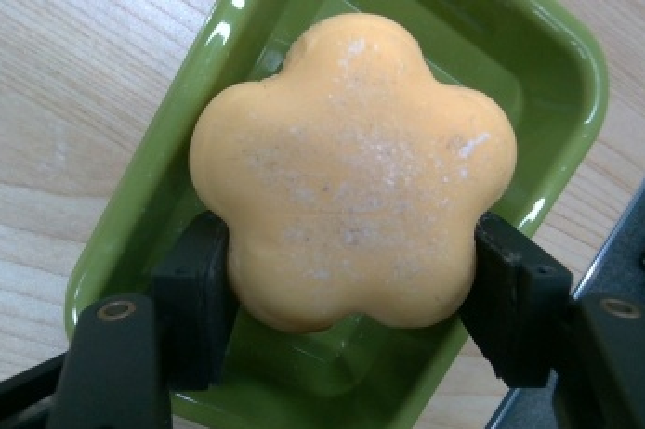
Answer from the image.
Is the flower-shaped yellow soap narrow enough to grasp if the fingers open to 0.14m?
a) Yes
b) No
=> a
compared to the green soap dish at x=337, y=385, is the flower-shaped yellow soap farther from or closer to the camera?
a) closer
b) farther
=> a
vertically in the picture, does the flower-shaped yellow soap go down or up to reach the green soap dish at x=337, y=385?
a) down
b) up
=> a
